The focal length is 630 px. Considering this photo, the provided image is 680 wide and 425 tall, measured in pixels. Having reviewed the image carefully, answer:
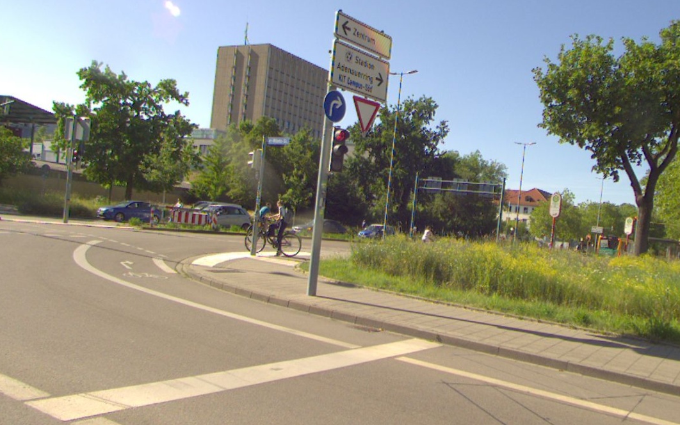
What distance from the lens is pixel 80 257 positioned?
50.1 ft

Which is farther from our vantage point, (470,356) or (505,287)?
(505,287)

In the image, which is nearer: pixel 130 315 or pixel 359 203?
pixel 130 315

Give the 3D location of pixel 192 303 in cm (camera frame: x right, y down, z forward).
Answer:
(-244, 146, 1066)

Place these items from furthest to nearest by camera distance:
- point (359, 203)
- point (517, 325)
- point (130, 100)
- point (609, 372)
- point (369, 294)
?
point (359, 203) → point (130, 100) → point (369, 294) → point (517, 325) → point (609, 372)

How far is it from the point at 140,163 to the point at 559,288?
4393 centimetres

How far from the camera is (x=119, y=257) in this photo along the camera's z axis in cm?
1615

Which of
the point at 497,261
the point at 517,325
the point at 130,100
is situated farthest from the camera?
the point at 130,100

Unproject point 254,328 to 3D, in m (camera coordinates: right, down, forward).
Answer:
(-1.19, 1.57, 8.94)

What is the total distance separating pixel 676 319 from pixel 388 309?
18.2 feet

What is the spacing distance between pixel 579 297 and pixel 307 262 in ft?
27.9

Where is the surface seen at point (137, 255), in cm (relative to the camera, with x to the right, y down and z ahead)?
(-528, 111, 1697)

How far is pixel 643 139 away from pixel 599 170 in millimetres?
2225

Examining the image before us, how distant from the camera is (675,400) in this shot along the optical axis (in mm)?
7278

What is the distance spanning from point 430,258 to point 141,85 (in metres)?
48.6

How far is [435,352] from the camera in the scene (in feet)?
28.3

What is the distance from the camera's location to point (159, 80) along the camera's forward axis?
56.8 meters

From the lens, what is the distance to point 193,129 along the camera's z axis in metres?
56.5

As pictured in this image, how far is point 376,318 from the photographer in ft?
34.2

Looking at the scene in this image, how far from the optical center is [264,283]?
13554 millimetres

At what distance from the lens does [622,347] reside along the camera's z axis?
32.3 feet

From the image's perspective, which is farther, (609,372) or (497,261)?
(497,261)

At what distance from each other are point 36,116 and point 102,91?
2926cm
